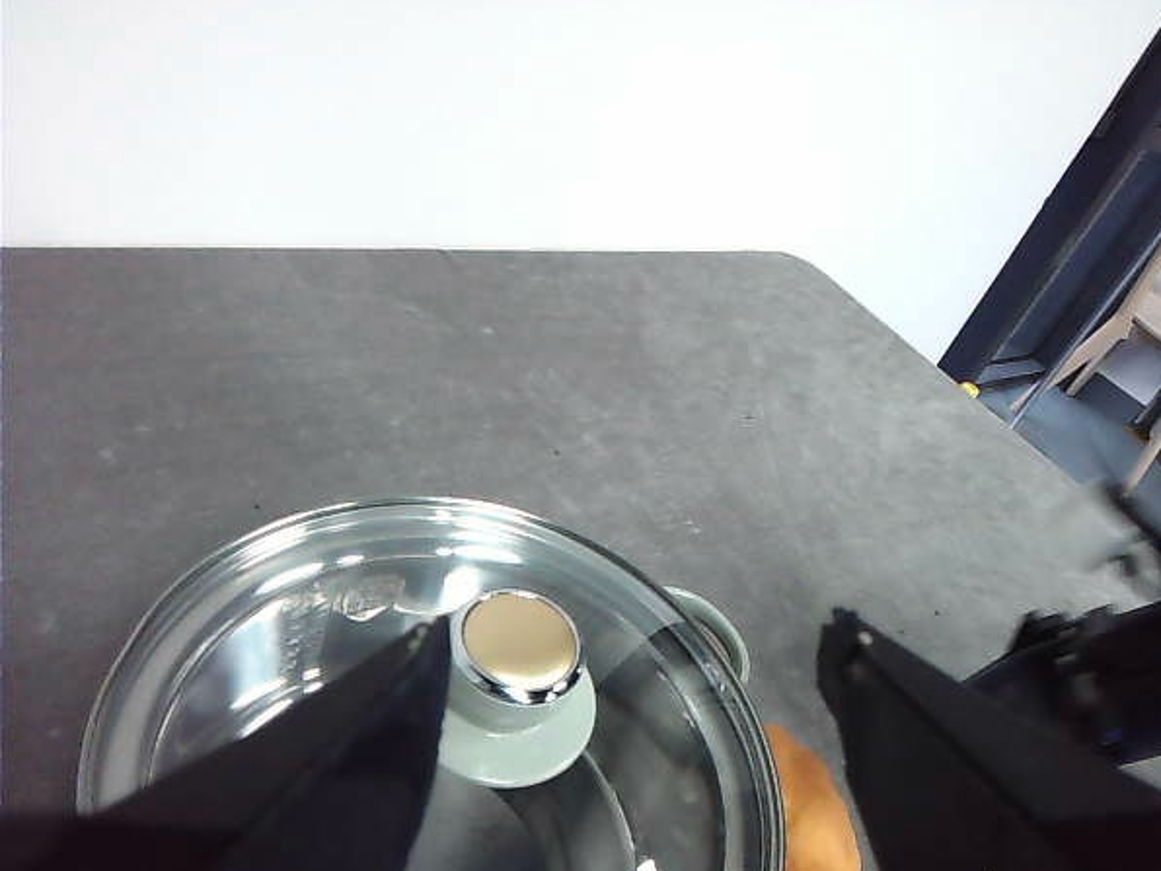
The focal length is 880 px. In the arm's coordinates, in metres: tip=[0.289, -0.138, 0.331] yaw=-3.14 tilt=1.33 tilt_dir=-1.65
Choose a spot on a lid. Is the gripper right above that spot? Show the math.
Lid: pixel (608, 792)
Where the gripper would land: below the image
Error right in the image ≈ 0.073 m
Error up in the image ≈ 0.158 m
Image right, in the arm's axes = (cos(yaw), sin(yaw)) = (cos(-3.14), sin(-3.14)) = (-1.000, -0.002)
Image up, in the arm's axes = (-sin(yaw), cos(yaw)) = (0.002, -1.000)
Move = error right * image right + error up * image up = 0.073 * (-1.000, -0.002) + 0.158 * (0.002, -1.000) = (-0.073, -0.158) m
New position = tip + move = (0.289, -0.138) + (-0.073, -0.158) = (0.216, -0.296) m
Length of the move = sqrt((-0.073)^2 + (-0.158)^2) = 0.174 m
Lined up (within 0.02 m)? 0.174 >= 0.02, so no
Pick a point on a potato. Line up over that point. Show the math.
Potato: pixel (824, 860)
Where the gripper would land: below the image
Error right in the image ≈ 0.193 m
Error up in the image ≈ 0.160 m
Image right, in the arm's axes = (cos(yaw), sin(yaw)) = (cos(-3.14), sin(-3.14)) = (-1.000, -0.002)
Image up, in the arm's axes = (-sin(yaw), cos(yaw)) = (0.002, -1.000)
Move = error right * image right + error up * image up = 0.193 * (-1.000, -0.002) + 0.160 * (0.002, -1.000) = (-0.193, -0.160) m
New position = tip + move = (0.289, -0.138) + (-0.193, -0.160) = (0.096, -0.298) m
Length of the move = sqrt((-0.193)^2 + (-0.160)^2) = 0.251 m
Lined up before the move (within 0.02 m)? 0.251 >= 0.02, so no
